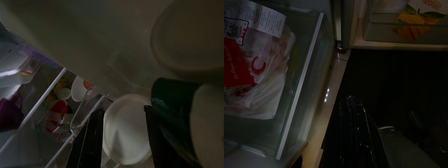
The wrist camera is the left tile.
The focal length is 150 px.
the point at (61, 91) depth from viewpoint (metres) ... 0.58
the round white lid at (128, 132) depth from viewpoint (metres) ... 0.12
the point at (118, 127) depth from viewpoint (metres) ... 0.12
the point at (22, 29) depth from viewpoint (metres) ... 0.12
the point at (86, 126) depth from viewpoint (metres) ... 0.08
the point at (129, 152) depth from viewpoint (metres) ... 0.11
